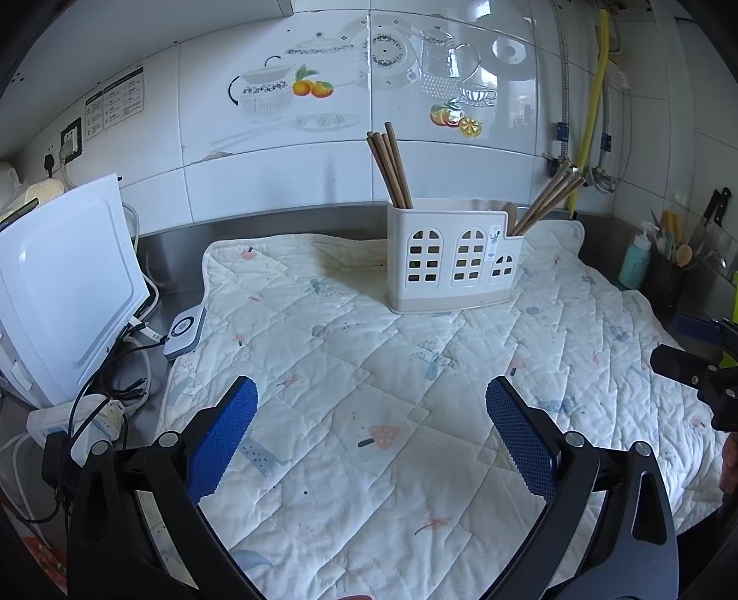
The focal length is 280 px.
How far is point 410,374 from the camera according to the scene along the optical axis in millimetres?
289

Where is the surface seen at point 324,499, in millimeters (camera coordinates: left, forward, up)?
(36, 174, -153)

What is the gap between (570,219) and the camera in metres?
0.506

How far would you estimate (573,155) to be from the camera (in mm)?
454

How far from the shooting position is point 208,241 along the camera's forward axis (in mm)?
442

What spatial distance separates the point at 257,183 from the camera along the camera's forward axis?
0.423 meters

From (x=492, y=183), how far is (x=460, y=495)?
1.673 ft

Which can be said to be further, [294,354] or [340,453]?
[294,354]

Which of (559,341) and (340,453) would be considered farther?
(559,341)

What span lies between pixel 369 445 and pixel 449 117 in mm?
494

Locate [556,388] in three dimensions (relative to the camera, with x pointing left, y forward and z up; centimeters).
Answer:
(-20.4, 25.5, -9.9)

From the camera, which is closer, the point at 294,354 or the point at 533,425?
the point at 533,425

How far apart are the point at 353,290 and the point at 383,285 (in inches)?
1.92

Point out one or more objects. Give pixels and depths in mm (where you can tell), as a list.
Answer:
- quilted mat (369, 369): 297 mm
- tiled wall (322, 153): 416 mm
- utensil holder (455, 260): 350 mm
- white appliance (60, 286)

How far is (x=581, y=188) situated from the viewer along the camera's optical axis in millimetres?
496

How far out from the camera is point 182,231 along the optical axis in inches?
16.72

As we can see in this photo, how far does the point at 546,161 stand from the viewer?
0.462 meters

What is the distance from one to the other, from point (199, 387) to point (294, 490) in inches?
6.36
